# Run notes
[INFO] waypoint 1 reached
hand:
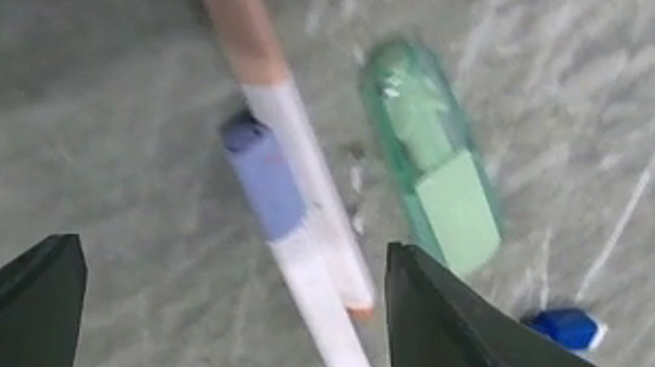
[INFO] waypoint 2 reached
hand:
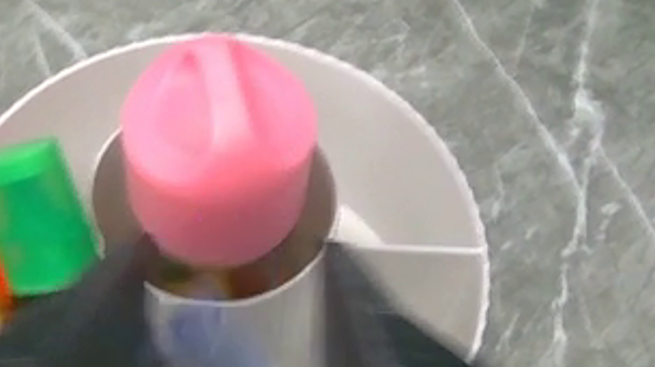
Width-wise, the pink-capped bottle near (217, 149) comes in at 0.04 metres.
